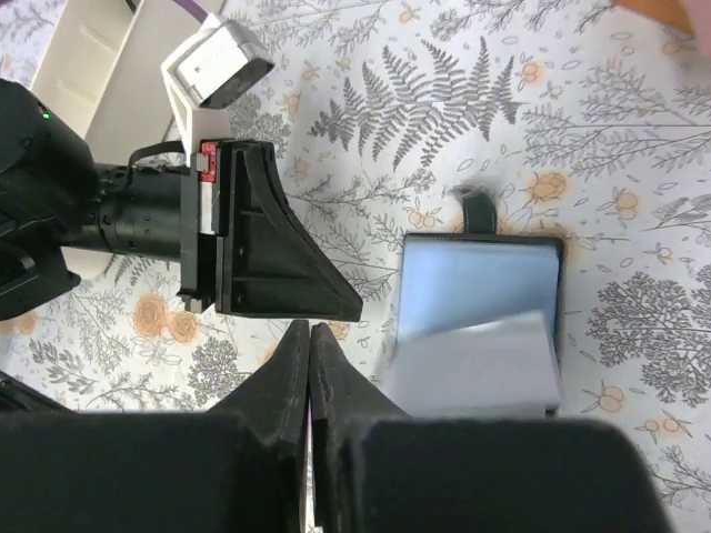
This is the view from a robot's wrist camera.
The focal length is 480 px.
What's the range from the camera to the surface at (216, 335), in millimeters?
394 mm.
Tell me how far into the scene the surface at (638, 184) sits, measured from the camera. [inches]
11.9 in.
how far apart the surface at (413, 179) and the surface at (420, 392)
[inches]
6.0 in.
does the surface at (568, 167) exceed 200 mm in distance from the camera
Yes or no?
Yes.
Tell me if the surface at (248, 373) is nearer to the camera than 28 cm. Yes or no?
No.
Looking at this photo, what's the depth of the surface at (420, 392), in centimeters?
28.2 cm.
